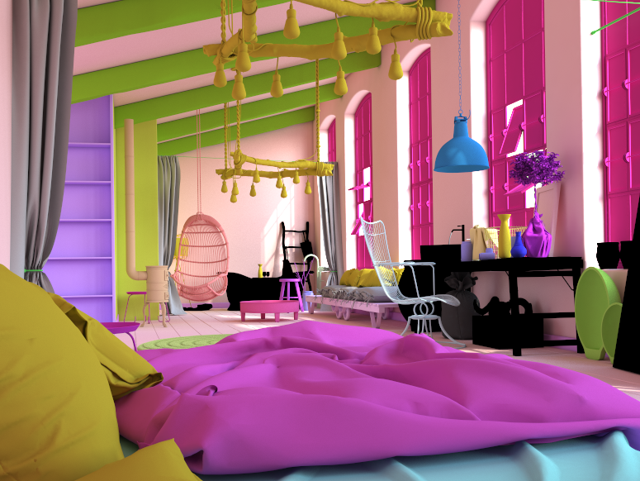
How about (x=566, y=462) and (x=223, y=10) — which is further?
(x=223, y=10)

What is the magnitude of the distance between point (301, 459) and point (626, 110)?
535cm

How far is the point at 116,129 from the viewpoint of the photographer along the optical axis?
11.2 metres

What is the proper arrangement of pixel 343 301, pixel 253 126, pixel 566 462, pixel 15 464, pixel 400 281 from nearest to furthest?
pixel 15 464 < pixel 566 462 < pixel 400 281 < pixel 343 301 < pixel 253 126

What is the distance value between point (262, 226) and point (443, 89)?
667 centimetres

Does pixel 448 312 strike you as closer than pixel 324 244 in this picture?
Yes

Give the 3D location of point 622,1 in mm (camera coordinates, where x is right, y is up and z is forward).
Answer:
(2488, 1969, 6253)

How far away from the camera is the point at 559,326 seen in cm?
670

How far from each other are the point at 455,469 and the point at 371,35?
3.65 meters

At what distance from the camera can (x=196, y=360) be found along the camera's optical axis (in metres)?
2.70

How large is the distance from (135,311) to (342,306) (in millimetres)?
3226

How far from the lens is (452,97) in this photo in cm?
885

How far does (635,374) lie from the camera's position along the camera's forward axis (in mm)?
4990

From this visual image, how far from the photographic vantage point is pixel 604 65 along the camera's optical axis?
21.1 feet

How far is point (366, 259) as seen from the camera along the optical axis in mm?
12690

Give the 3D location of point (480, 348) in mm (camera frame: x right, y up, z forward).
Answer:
(1460, -986, 6738)

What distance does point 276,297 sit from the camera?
540 inches

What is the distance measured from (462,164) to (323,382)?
509 cm

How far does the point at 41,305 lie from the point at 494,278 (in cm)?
662

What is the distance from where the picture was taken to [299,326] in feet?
10.6

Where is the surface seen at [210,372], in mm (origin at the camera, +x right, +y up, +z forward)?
(-368, -445, 2447)

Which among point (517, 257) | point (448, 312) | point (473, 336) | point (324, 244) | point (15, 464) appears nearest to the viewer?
point (15, 464)

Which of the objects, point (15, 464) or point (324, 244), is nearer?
point (15, 464)
